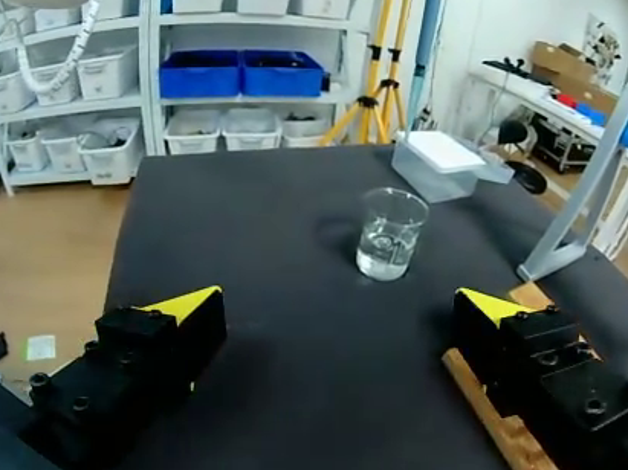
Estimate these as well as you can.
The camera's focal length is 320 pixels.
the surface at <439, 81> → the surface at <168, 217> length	103 in
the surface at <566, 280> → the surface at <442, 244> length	8 in
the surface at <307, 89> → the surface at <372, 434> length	63 in
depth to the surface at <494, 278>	14 in
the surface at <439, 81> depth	92 in
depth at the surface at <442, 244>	16 in
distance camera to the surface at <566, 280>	14 in
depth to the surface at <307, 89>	61 in
